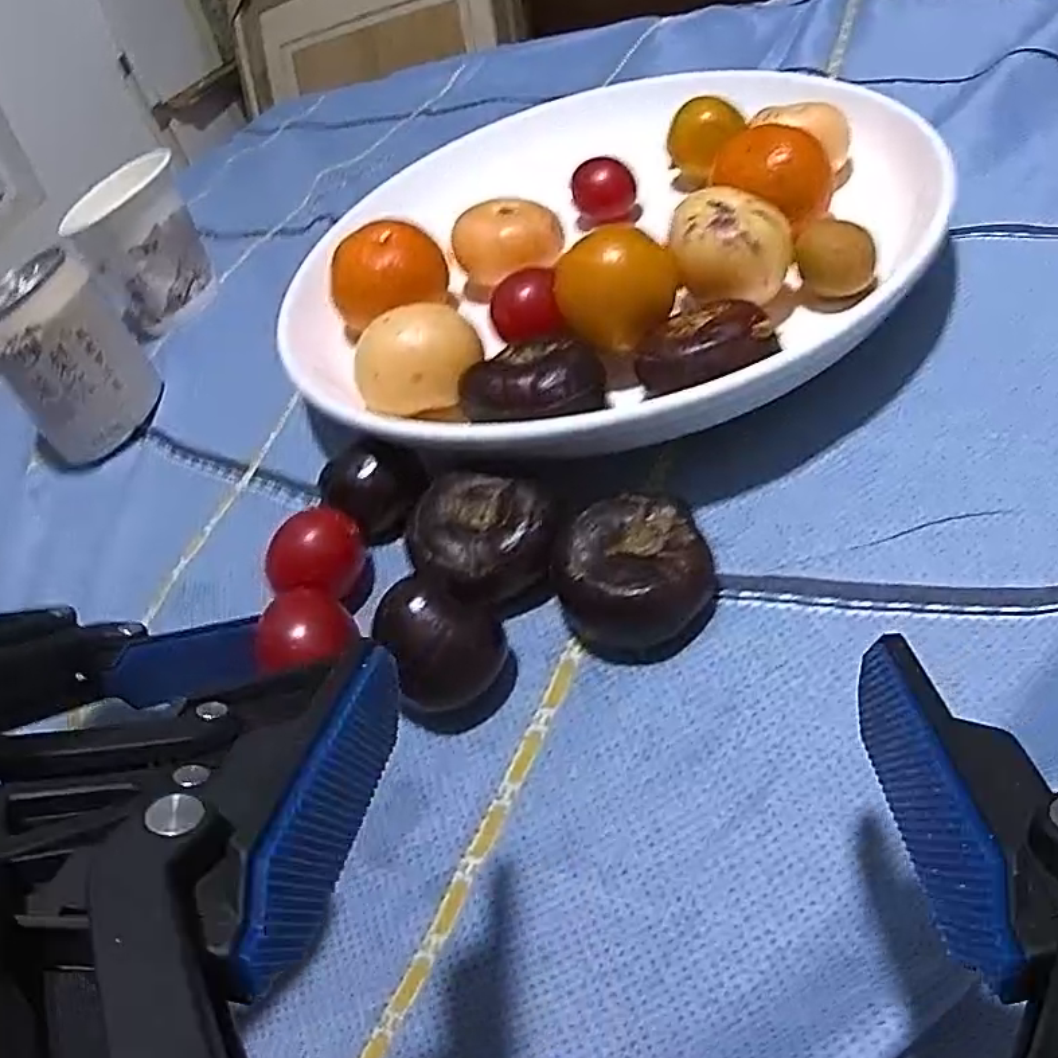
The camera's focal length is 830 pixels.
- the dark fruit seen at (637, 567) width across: 4 cm
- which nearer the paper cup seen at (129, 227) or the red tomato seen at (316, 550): The red tomato
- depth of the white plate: 28 cm
